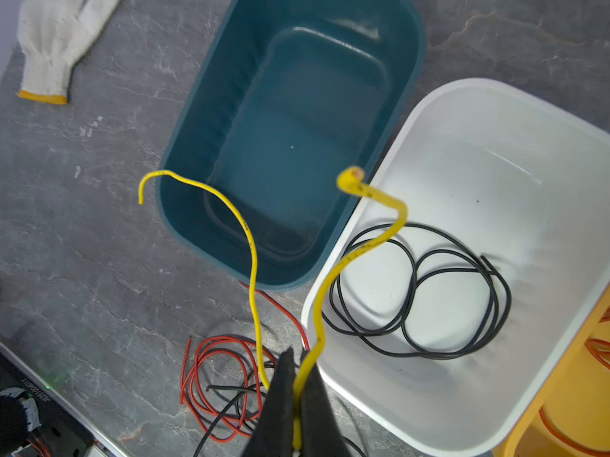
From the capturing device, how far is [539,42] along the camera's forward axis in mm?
240

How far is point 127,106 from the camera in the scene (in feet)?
0.968

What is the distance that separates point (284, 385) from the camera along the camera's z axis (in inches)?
2.94

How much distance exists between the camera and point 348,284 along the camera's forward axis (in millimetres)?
261

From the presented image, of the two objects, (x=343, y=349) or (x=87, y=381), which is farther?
(x=87, y=381)

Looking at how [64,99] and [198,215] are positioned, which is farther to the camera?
[64,99]

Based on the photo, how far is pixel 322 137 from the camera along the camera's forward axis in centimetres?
26.2

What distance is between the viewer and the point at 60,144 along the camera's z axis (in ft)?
1.010

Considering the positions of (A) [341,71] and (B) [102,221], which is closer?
(A) [341,71]

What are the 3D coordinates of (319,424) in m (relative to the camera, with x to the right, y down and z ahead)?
(0.003, 0.044, 0.064)

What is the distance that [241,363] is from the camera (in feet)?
0.908

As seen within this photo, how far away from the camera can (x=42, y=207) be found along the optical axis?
31.2 centimetres

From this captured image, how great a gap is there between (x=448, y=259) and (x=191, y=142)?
265mm

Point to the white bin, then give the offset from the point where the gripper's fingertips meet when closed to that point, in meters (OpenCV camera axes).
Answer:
(519,118), offset (0.165, -0.125, 0.101)

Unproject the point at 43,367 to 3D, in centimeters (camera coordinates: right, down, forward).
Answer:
(-33.2, 16.5, 31.6)

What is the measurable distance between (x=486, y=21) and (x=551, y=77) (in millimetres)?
77

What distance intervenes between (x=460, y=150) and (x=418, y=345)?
0.178 m

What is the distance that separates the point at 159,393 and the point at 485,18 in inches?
19.78

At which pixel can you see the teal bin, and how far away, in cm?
[201,118], 23.4 cm
